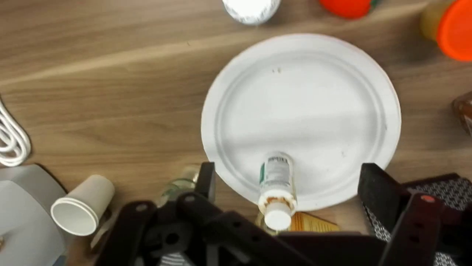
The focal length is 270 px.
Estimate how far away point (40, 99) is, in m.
0.354
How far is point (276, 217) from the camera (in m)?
0.264
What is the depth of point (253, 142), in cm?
33.9
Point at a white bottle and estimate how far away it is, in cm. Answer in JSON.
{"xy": [277, 198], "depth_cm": 27.2}
